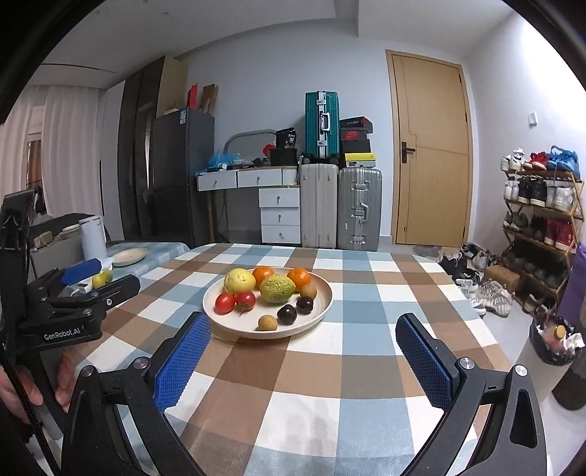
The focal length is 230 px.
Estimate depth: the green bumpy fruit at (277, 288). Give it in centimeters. 32.4 cm
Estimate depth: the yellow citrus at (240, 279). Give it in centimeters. 34.0 cm
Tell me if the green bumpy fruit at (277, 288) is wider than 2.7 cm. yep
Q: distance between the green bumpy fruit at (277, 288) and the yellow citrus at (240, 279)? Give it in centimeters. 6.5 cm
